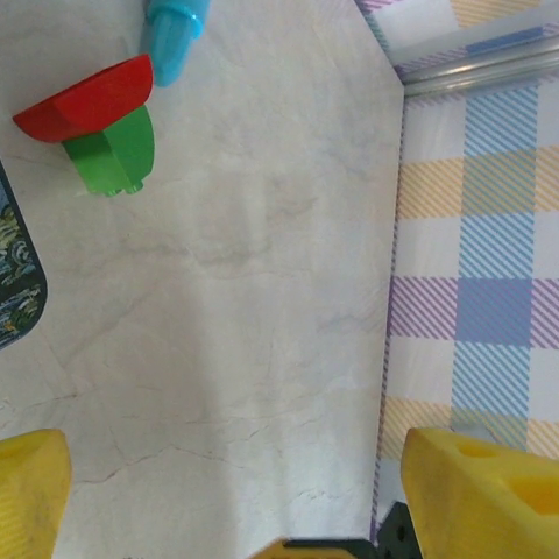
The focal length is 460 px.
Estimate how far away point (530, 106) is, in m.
0.61
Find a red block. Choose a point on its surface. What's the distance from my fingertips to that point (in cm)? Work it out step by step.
Where the fingertips would meet: pixel (234, 454), depth ≈ 9.3 cm
Red block: pixel (104, 98), depth ≈ 20.0 cm
Forward = object depth - fingertip depth = 20.0 - 9.3 = 10.7 cm
Right of the fingertips ≈ -5.6 cm
Down from the fingertips ≈ -11.5 cm
Total distance = √(forward² + right² + down²) = √(10.7² + (-5.6)² + (-11.5)²) = 16.7 cm
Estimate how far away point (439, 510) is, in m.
0.08
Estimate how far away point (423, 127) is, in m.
0.69
